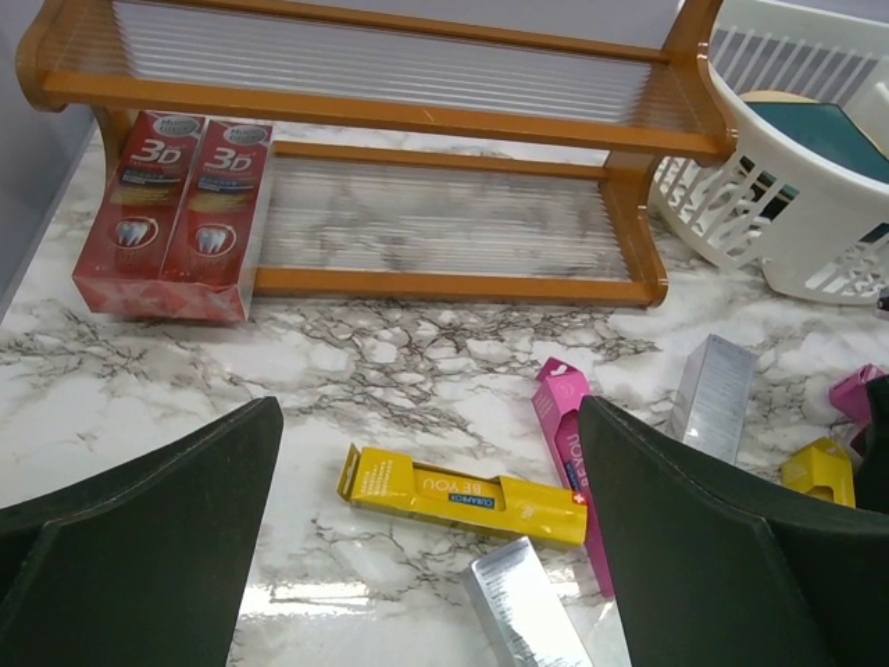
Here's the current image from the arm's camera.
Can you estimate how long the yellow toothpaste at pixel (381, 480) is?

I'd say 16.7 centimetres.

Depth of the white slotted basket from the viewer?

I'd estimate 50.2 centimetres.

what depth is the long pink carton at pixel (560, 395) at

The depth is 41.5 centimetres.

